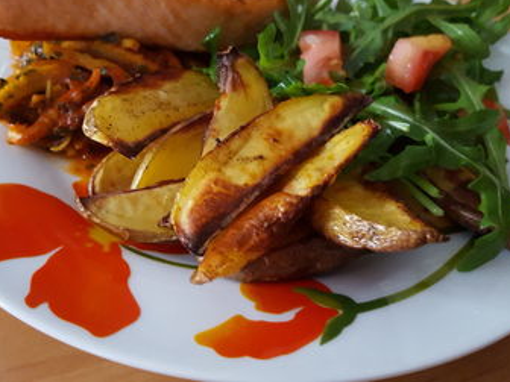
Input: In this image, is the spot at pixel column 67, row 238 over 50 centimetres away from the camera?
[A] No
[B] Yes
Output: [A] No
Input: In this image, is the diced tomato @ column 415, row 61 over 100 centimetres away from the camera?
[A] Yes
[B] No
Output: [B] No
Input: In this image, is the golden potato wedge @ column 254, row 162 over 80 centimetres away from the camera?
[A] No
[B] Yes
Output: [A] No
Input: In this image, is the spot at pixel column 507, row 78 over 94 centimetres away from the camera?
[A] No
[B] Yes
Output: [A] No
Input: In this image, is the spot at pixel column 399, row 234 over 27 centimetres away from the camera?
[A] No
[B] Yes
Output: [B] Yes
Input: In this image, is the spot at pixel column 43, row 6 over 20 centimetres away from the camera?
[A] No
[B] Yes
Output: [B] Yes
